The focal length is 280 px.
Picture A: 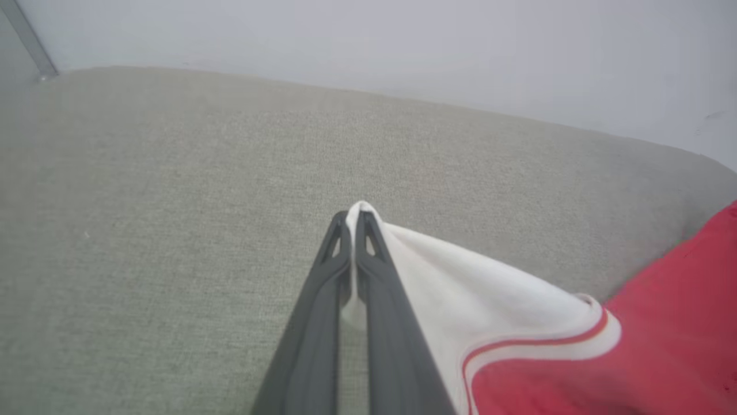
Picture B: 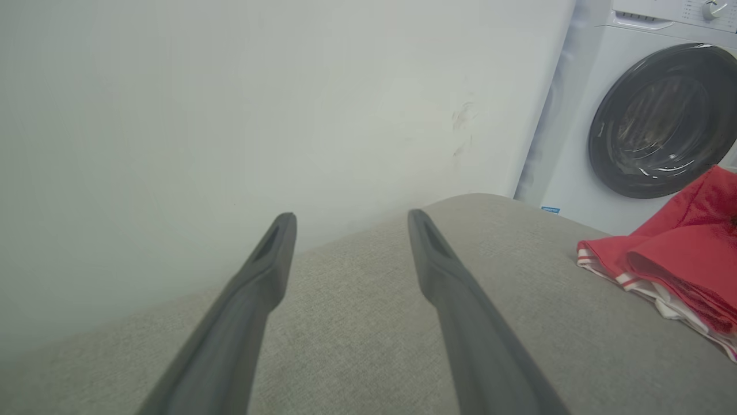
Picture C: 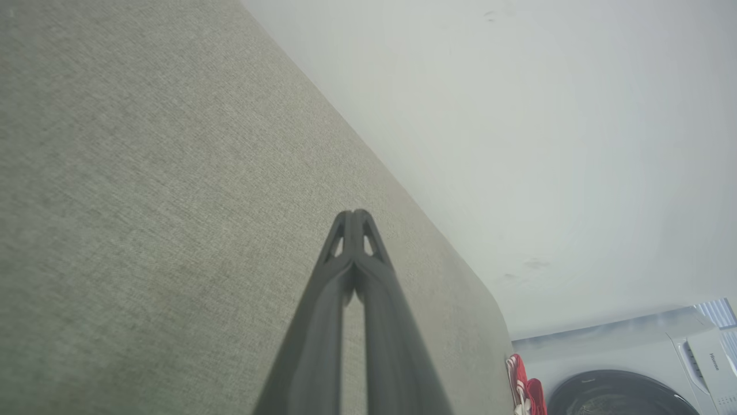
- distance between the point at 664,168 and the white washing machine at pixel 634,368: 753 mm
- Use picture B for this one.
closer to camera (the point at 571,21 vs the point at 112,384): The point at 112,384
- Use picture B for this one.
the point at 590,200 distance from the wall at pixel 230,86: 1232 mm
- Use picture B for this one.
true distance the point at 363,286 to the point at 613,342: 215 mm
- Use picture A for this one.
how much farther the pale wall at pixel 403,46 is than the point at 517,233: 261 mm
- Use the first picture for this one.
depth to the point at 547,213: 257 mm
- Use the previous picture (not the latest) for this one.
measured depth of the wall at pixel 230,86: 348 mm
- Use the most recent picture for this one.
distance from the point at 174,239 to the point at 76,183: 51 mm
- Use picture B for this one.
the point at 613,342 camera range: 222 mm
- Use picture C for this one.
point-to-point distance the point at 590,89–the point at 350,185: 531 mm
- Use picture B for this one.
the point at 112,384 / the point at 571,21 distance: 1234 mm
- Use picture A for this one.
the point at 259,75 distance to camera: 531 mm
